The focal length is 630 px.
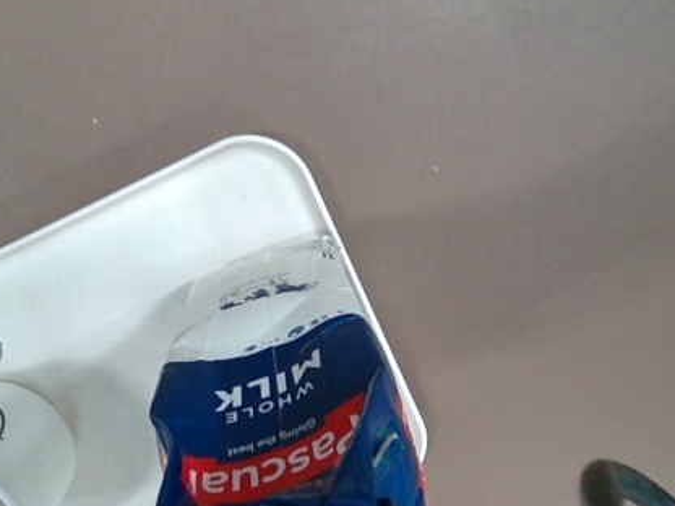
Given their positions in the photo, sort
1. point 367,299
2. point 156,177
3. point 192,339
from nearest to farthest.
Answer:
1. point 192,339
2. point 156,177
3. point 367,299

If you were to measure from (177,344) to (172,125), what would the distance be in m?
0.170

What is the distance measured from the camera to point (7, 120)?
0.308 metres

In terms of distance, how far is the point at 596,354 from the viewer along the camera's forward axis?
0.367 metres

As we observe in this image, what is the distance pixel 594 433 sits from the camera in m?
0.379

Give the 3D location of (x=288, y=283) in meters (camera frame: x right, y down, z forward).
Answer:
(-0.016, 0.010, 0.203)

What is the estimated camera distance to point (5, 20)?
11.76 inches

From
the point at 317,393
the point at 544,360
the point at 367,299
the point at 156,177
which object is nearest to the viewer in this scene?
the point at 317,393

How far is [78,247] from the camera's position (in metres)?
0.321

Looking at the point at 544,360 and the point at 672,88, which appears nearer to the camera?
the point at 672,88

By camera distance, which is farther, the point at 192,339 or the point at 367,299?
the point at 367,299

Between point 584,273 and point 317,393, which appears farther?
point 584,273

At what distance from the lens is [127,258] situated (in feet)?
1.062

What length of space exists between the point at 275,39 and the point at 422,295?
154mm

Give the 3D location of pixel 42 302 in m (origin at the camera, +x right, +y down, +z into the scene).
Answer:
(-0.156, 0.026, 0.324)

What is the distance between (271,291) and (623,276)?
24.3cm

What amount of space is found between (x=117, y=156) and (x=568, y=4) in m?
0.237

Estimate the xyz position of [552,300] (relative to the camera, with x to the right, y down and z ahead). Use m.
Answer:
(0.121, 0.027, 0.357)

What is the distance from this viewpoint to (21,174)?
31.4 centimetres

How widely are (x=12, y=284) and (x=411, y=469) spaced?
0.259m

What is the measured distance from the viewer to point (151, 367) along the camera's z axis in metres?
0.336

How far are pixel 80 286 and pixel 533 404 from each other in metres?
0.266

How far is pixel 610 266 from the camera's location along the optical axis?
0.356 metres
